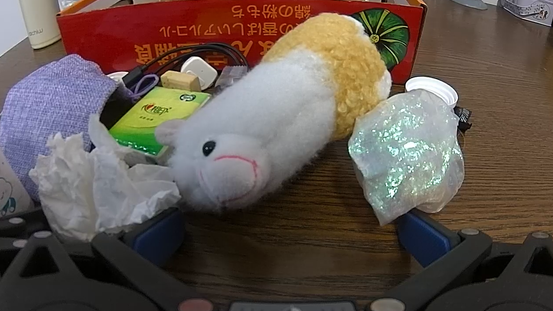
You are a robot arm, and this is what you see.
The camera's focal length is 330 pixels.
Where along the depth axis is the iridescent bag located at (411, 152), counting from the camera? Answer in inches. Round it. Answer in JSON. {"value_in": 5}
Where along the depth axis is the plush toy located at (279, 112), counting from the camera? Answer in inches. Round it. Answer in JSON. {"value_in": 5}
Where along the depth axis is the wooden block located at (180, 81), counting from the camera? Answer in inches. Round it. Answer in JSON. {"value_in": 9}
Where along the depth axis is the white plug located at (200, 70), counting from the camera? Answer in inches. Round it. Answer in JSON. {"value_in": 10}
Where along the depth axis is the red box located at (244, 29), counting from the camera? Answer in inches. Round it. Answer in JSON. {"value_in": 9}
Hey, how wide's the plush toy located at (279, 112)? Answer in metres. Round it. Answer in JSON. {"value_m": 0.04}
